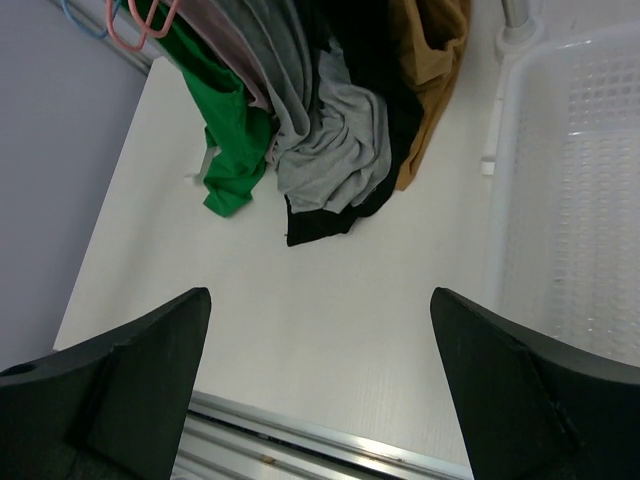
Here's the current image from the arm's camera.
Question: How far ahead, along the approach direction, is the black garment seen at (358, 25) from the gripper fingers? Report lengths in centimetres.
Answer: 35.4

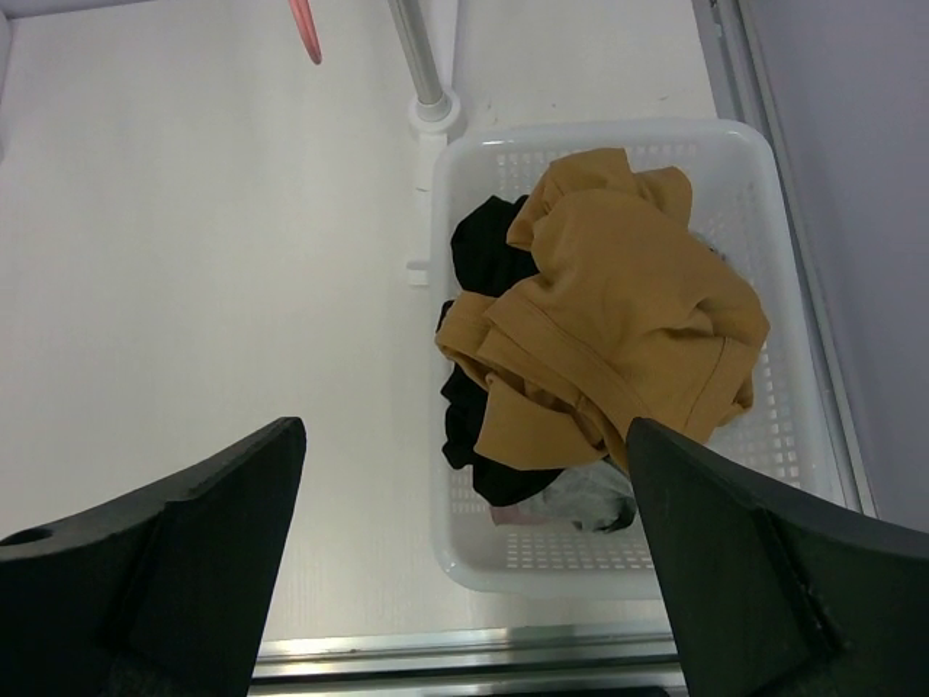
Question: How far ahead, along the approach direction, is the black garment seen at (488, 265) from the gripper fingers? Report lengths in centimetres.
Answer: 23.1

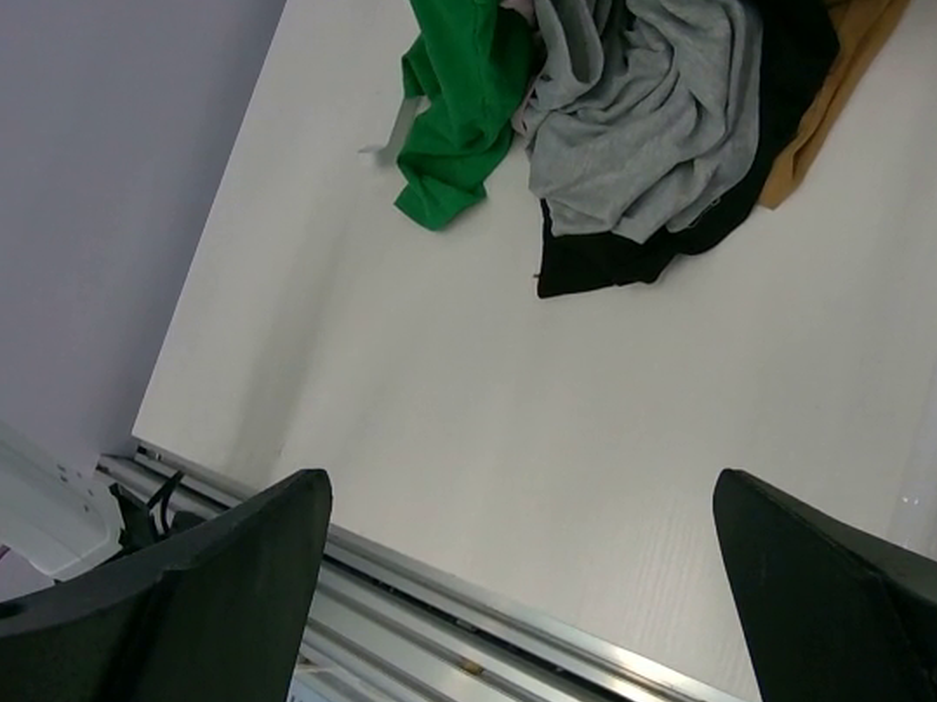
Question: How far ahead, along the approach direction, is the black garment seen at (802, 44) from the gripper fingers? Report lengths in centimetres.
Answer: 35.1

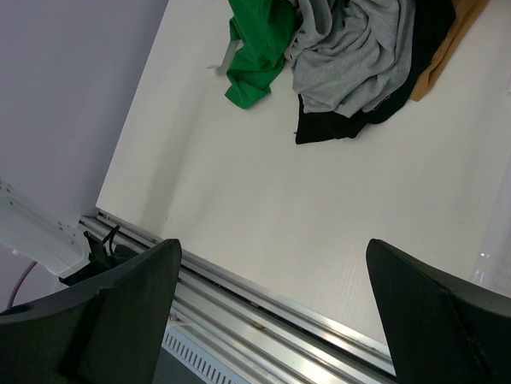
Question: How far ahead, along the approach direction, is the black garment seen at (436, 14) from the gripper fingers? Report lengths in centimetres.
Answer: 34.1

